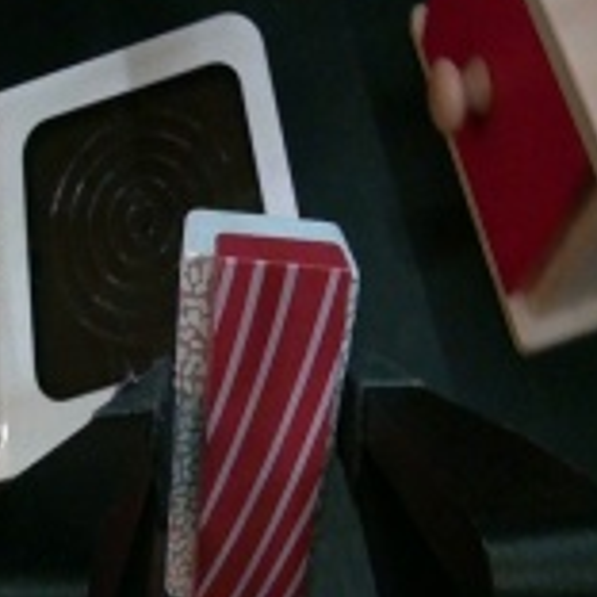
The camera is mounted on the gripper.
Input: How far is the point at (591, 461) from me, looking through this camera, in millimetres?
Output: Maybe 243mm.
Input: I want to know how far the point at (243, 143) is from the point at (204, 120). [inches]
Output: Best guess: 0.9in.
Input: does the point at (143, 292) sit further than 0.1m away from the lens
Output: yep
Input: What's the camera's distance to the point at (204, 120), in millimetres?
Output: Roughly 307mm from the viewpoint.
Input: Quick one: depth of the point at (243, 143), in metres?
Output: Close to 0.300m.
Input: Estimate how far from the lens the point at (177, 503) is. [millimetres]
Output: The depth is 124mm.
